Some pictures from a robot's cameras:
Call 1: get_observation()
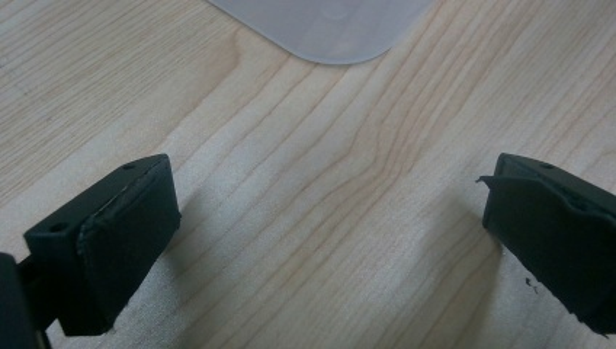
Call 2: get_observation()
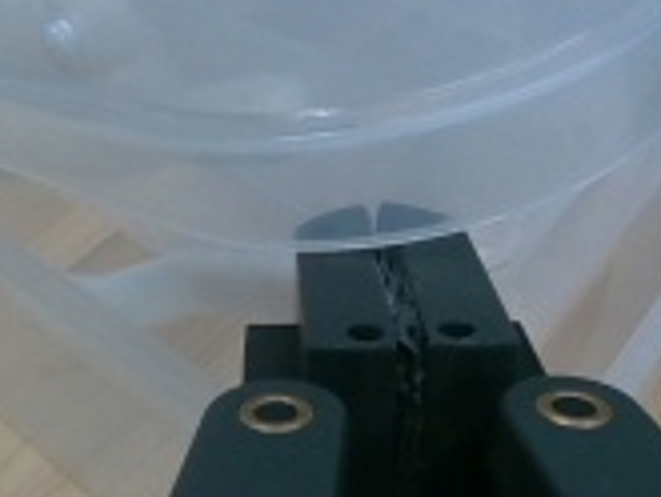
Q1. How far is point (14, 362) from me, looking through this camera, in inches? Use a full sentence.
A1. The estimated depth of point (14, 362) from the camera is 8.6 inches.

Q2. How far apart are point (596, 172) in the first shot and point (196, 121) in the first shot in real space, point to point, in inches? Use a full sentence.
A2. The direct distance between point (596, 172) in the first shot and point (196, 121) in the first shot works out to 5.3 inches.

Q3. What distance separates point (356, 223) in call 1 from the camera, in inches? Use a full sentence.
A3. The image puts point (356, 223) in call 1 at a depth of 3.8 inches.

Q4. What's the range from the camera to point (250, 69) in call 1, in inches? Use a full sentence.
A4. The estimated depth of point (250, 69) in call 1 from the camera is 4.6 inches.

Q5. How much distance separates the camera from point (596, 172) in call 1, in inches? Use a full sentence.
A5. The distance between the lens and point (596, 172) in call 1 is 4.1 inches.

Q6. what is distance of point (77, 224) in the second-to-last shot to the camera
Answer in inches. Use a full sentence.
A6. Looking through the camera, point (77, 224) in the second-to-last shot is about 2.1 inches away.

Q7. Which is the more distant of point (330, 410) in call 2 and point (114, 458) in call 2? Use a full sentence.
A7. Between point (330, 410) in call 2 and point (114, 458) in call 2, the more distant from the lens is point (114, 458) in call 2.

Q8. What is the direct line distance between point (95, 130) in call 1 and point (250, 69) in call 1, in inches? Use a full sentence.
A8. A string stretched from point (95, 130) in call 1 to point (250, 69) in call 1 would measure 2.3 inches.

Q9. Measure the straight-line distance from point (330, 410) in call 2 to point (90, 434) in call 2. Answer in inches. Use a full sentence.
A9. The direct distance between point (330, 410) in call 2 and point (90, 434) in call 2 works out to 5.9 inches.

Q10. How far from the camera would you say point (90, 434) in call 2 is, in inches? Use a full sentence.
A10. From the lens, point (90, 434) in call 2 is about 8.3 inches away.

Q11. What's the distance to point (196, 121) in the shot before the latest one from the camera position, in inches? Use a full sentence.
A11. The camera sees point (196, 121) in the shot before the latest one at a depth of 4.3 inches.

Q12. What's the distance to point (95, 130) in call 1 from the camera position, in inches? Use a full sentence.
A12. Point (95, 130) in call 1 lies at roughly 4.3 inches from the camera.

